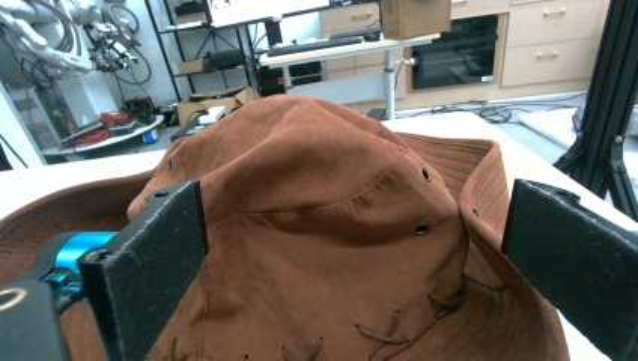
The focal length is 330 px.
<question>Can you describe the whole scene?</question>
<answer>A brown brimmed hat with metal eyelets and cord lacing fills the foreground on a white table, with dark gripper pads on both sides. Behind it is a lab-like room with a desk, wooden drawers, shelving and cardboard boxes. White robotic equipment and cables are visible at the upper left.</answer>
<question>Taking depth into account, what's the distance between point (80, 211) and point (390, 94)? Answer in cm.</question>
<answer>191.4 centimeters</answer>
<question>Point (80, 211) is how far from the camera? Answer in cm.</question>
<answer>21.5 centimeters</answer>
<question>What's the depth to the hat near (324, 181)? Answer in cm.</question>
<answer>15.7 centimeters</answer>
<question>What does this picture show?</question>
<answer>A brown fabric hat with a wide brim lies on a white surface between the dark jaws of a gripper, with a cluttered workspace behind it.</answer>
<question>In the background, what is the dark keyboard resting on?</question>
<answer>A small light-coloured desk</answer>
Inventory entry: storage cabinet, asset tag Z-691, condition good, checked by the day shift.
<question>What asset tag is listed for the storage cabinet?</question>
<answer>Z-691</answer>
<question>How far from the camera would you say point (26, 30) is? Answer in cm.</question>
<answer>218.6 centimeters</answer>
